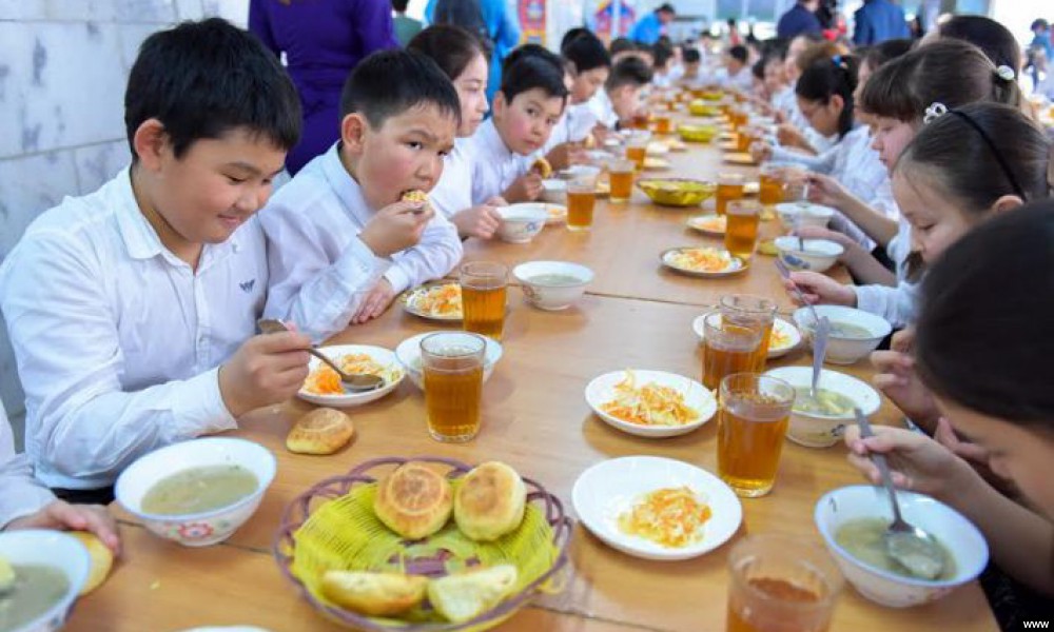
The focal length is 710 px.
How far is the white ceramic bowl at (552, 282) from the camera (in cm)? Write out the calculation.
Edge pixels: (513, 276), (594, 276)
Physical span ≈ 21.1 cm
Span in pixels = 594 - 513 = 81 px
Distance from the camera = focal length * physical span / span in pixels = 710 * 21.1 / 81 = 185.0 cm
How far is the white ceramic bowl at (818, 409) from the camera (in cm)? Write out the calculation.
Edge pixels: (766, 374), (881, 404)
Physical span ≈ 22.7 cm
Span in pixels = sqrt((881 - 766)^2 + (404 - 374)^2) = 119 px
Distance from the camera = focal length * physical span / span in pixels = 710 * 22.7 / 119 = 135.4 cm
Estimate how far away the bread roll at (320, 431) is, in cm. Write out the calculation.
Edge pixels: (287, 435), (355, 435)
Physical span ≈ 11.4 cm
Span in pixels = 355 - 287 = 68 px
Distance from the camera = focal length * physical span / span in pixels = 710 * 11.4 / 68 = 119.0 cm
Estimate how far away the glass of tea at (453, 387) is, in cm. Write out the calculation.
Edge pixels: (452, 331), (452, 442)
Physical span ≈ 19.2 cm
Span in pixels = 442 - 331 = 111 px
Distance from the camera = focal length * physical span / span in pixels = 710 * 19.2 / 111 = 122.8 cm
